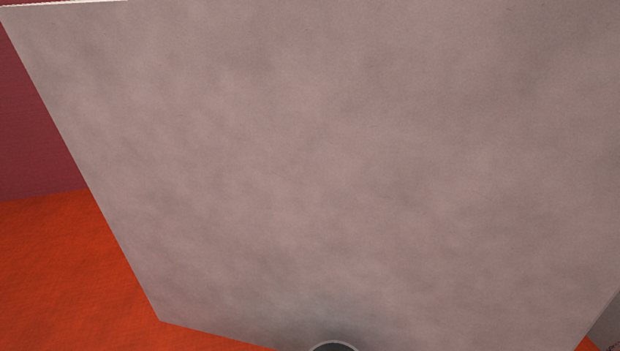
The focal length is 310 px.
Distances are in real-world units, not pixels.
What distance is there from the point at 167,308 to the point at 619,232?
19.66 inches

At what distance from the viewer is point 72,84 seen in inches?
10.41

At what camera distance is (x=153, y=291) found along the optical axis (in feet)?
1.392

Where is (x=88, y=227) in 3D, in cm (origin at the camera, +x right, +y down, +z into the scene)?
(-48.0, 11.2, 66.6)

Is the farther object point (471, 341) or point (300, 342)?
point (300, 342)

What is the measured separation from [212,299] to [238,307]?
0.037 meters

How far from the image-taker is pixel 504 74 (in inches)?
6.97

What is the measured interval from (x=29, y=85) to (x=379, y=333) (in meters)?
0.830

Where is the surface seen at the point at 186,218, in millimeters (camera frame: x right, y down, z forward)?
(-130, 45, 321)

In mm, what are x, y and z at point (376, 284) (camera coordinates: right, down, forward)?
(65, 106, 299)

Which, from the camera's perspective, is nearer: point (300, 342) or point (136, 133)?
point (136, 133)

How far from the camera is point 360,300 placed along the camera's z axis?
31.9 cm

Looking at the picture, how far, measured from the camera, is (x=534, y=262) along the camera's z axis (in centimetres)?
23.9

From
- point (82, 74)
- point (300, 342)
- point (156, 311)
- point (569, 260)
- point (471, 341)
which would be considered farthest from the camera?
point (156, 311)

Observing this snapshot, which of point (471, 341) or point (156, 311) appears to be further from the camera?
point (156, 311)

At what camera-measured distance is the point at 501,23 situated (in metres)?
0.164

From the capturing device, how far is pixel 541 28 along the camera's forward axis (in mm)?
161

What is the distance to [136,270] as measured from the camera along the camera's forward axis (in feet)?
1.330

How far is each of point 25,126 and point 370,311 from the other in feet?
2.739

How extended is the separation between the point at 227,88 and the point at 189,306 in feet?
1.077

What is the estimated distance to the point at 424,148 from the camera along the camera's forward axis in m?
0.213

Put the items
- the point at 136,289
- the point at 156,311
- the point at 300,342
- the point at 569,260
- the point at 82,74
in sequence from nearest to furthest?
the point at 569,260
the point at 82,74
the point at 300,342
the point at 156,311
the point at 136,289

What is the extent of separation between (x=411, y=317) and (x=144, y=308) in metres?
0.413
